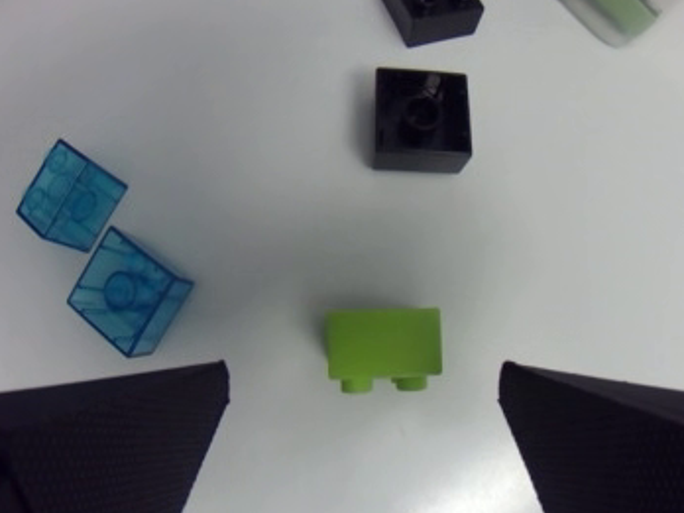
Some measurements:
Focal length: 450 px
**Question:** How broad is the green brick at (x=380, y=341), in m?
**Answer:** 0.018 metres

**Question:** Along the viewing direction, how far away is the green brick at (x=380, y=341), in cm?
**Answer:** 12.1 centimetres

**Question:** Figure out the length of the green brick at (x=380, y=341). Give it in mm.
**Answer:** 31 millimetres

